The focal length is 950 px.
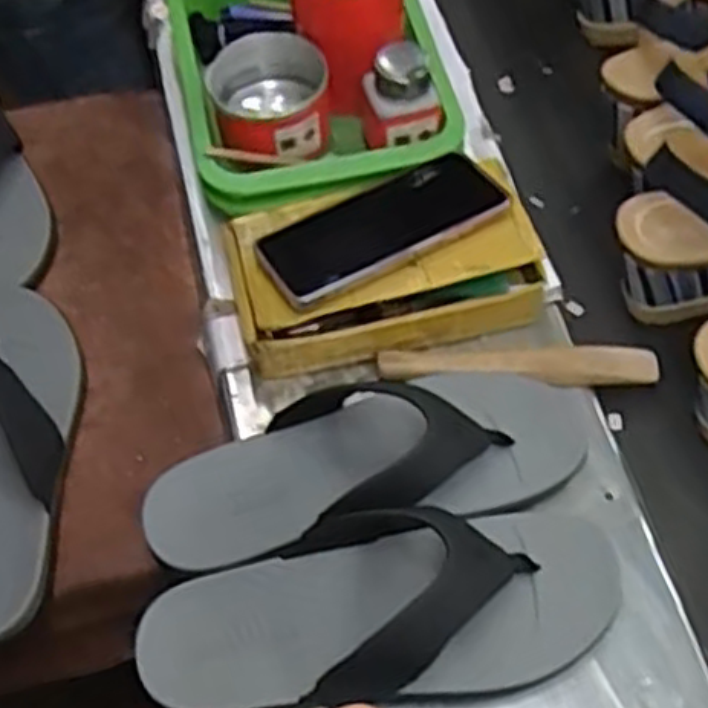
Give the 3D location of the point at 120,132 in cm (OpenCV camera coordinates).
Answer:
(-21.1, -19.6, 89.5)

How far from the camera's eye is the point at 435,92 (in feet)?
2.34

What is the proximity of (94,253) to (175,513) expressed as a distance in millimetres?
331

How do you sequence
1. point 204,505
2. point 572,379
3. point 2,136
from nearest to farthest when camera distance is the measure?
point 204,505 → point 572,379 → point 2,136

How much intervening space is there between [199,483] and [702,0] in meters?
0.56

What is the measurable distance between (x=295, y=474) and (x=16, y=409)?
0.23 metres

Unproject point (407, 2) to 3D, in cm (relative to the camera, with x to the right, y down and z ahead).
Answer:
(3.9, -24.8, 71.8)

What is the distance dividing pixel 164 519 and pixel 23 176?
1.349 ft

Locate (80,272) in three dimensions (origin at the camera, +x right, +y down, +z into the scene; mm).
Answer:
(-229, -65, 814)

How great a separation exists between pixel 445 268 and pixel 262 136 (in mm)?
181

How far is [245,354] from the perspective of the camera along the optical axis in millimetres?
671

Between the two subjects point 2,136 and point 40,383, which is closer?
point 40,383

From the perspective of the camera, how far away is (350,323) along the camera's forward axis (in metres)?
0.64

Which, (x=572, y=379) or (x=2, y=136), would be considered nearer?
(x=572, y=379)

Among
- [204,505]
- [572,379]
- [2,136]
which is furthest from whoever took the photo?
[2,136]

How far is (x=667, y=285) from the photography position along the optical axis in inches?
25.70

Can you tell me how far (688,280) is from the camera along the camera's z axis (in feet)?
2.16

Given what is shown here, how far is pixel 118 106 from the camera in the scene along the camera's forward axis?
2.987ft

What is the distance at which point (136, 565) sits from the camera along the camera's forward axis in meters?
0.64

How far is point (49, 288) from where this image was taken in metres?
0.81

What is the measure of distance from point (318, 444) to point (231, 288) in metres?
0.17

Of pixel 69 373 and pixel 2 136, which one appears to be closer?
pixel 69 373

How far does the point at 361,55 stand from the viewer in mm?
755
